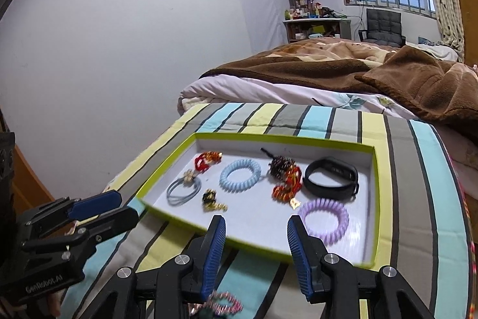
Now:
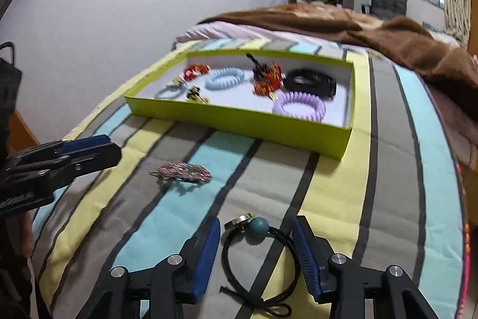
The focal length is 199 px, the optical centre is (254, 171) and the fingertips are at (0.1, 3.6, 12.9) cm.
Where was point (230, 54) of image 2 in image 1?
[242, 139]
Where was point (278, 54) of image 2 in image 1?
[293, 141]
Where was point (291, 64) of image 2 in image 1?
[309, 154]
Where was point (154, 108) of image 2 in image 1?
[171, 217]
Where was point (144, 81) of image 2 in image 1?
[155, 173]
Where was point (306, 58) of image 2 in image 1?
[323, 144]
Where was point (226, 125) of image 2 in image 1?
[249, 249]
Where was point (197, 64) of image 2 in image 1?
[209, 152]
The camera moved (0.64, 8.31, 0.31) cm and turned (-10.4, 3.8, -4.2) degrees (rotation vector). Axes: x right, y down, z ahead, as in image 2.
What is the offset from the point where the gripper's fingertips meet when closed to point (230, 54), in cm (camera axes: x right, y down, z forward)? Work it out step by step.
Same point in image 1: (242, 139)
Lens distortion: too large to triangulate
Depth ≈ 27.3 cm
Right of the camera ≈ -3.9 cm
Down from the camera ≈ -18.4 cm
From the fingertips = (right, down, depth) − fingertips = (-3.9, -18.4, 27.3) − (0.1, 3.6, 12.9) = (-4.0, -22.0, 14.4) cm
Would closing now pinch that exact spot? no
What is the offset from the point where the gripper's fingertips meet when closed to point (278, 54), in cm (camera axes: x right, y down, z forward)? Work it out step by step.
Same point in image 1: (293, 141)
Lens distortion: too large to triangulate
Depth ≈ 24.6 cm
Right of the camera ≈ 3.3 cm
Down from the camera ≈ -16.5 cm
From the fingertips = (right, down, depth) − fingertips = (3.3, -16.5, 24.6) − (0.1, 3.6, 12.9) = (3.2, -20.1, 11.7) cm
Would closing now pinch that exact spot? no
